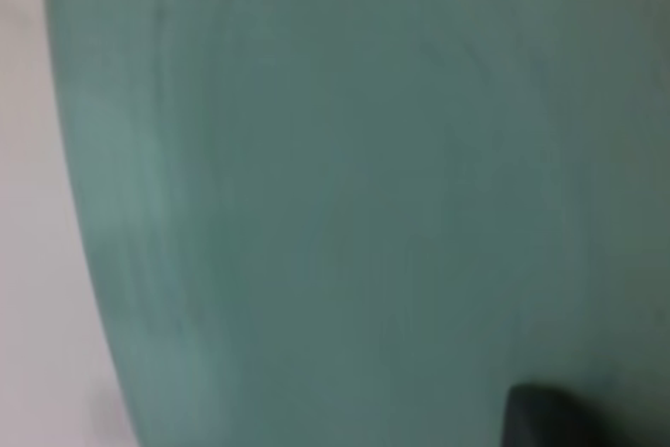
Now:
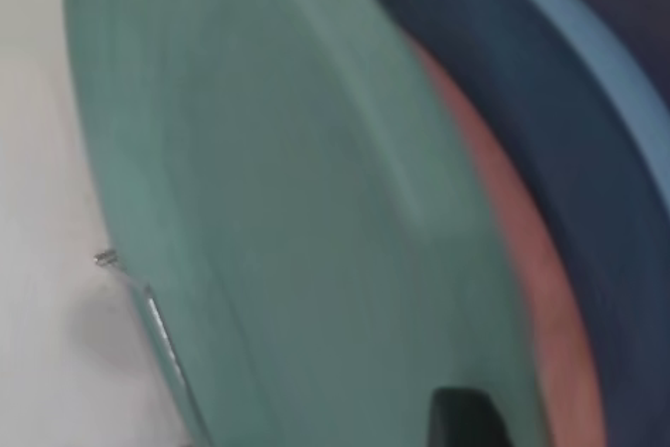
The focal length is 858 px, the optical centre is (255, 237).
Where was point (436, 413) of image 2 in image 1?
on the gripper
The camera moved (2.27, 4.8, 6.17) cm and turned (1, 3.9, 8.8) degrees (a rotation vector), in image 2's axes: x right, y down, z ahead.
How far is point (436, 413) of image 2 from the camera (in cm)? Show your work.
Same point in image 1: it moves with the camera, so can't triangulate
Depth ≈ 11.9 cm
